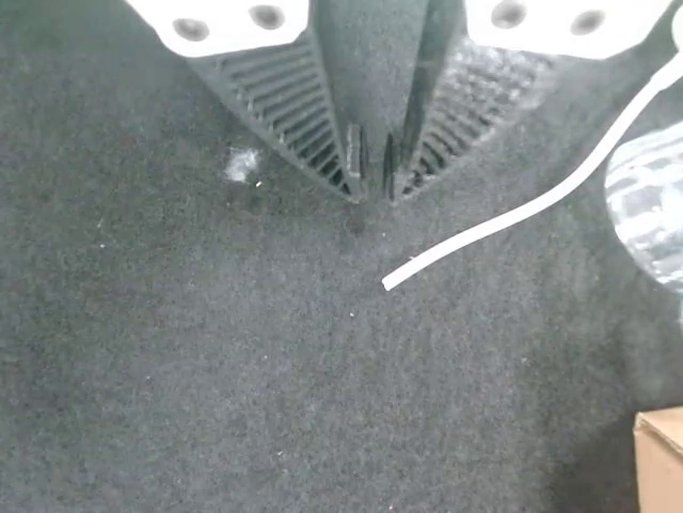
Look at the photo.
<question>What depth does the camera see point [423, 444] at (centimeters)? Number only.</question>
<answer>14.7</answer>
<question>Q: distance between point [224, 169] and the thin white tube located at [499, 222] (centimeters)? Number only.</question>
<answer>8.2</answer>
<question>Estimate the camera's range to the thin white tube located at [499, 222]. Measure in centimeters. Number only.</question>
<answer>14.2</answer>
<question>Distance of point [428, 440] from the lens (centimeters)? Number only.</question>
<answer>14.7</answer>
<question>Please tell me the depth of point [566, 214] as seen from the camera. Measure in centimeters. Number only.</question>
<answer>14.3</answer>
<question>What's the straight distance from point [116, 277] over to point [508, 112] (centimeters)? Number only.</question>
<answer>11.6</answer>
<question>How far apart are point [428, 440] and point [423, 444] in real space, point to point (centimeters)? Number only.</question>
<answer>0.2</answer>
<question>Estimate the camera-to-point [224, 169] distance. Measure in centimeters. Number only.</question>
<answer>14.2</answer>
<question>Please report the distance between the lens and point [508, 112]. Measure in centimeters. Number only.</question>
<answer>9.3</answer>
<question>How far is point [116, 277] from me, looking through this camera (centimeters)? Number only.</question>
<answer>14.3</answer>
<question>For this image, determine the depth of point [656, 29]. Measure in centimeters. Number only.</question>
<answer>13.7</answer>
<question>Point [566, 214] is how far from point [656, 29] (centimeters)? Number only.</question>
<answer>5.8</answer>
